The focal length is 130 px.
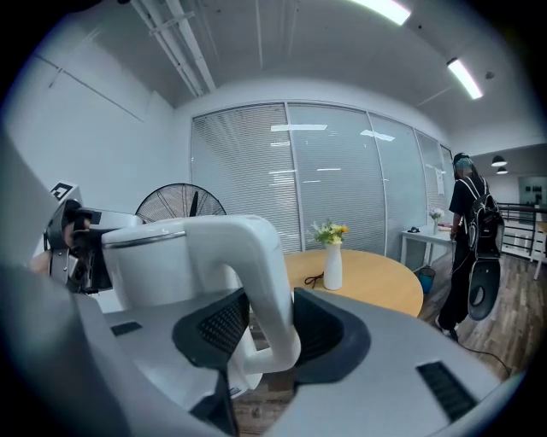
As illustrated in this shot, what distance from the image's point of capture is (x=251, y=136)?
1153 millimetres

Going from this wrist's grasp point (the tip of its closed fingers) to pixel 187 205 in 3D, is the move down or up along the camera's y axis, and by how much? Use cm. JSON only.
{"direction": "up", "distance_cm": 16.4}

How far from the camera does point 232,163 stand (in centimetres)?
117.8

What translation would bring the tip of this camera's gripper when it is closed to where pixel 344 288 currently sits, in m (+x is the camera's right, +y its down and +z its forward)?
(0.354, 0.279, 0.432)

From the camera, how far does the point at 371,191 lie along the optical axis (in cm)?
122.6

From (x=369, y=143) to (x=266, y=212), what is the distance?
4.762 ft

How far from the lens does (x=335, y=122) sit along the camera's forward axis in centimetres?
114.3

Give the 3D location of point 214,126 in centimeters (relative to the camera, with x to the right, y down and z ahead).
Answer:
(-63.0, -100.2, 112.0)

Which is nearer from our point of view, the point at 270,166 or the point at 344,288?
the point at 344,288

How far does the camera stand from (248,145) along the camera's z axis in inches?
45.78

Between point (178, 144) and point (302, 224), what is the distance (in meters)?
1.557

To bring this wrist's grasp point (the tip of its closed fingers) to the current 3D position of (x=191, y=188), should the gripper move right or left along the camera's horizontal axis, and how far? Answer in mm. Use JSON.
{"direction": "left", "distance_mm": 586}

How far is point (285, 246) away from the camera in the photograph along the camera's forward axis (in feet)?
4.234

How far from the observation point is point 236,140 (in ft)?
3.776

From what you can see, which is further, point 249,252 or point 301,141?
point 301,141

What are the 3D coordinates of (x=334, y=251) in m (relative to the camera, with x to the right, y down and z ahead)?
(0.268, 0.134, 0.526)

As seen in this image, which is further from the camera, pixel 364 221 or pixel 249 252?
pixel 364 221

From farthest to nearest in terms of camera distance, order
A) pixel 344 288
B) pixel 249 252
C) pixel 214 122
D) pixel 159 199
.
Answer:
pixel 214 122 > pixel 159 199 > pixel 344 288 > pixel 249 252

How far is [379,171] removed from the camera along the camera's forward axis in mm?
1202

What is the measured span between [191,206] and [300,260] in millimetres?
910

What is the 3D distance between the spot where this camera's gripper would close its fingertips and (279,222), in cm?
115.8

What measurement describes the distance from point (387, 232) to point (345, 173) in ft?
2.962

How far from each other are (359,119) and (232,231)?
1.919 m

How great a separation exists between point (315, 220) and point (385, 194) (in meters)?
0.958

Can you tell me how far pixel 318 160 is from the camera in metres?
1.193

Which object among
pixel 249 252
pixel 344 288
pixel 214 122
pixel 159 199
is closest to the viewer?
pixel 249 252

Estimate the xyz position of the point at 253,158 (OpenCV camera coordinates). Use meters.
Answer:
(-0.196, -0.613, 1.180)
